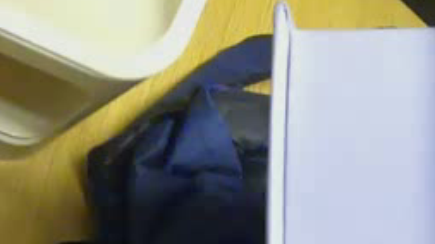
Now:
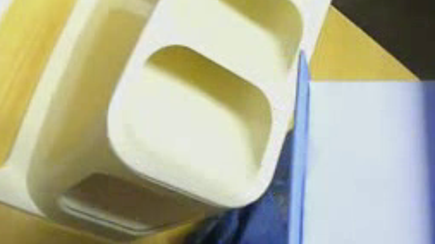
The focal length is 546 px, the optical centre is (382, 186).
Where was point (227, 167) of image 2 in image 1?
[119, 27]
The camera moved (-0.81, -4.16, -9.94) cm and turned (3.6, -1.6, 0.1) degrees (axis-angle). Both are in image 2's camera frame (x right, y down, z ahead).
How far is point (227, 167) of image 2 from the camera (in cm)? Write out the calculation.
Same point in image 1: (119, 27)
Lens distortion: too large to triangulate
Depth by eye ≈ 28.3 cm
